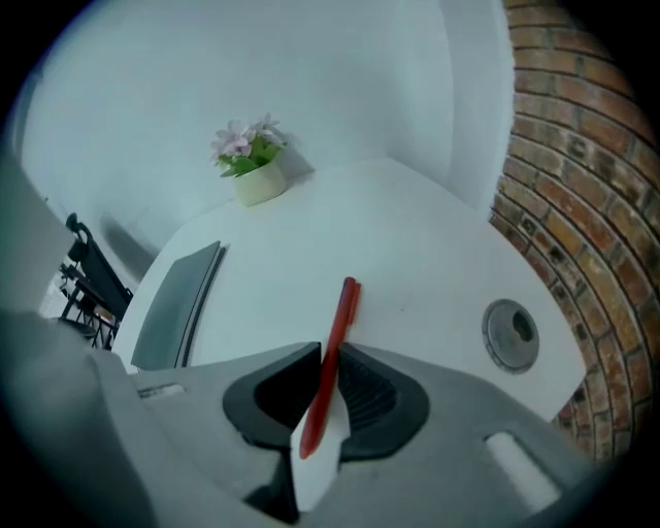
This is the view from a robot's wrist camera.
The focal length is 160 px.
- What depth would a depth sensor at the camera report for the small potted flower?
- Around 30.0 cm.
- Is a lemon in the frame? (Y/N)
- N
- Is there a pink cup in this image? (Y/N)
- N
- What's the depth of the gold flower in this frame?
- There isn't a gold flower in this view.
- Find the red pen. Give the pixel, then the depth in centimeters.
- <340, 317>, 12.5 cm
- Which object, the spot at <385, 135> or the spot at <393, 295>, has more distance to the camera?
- I'd go with the spot at <385, 135>.
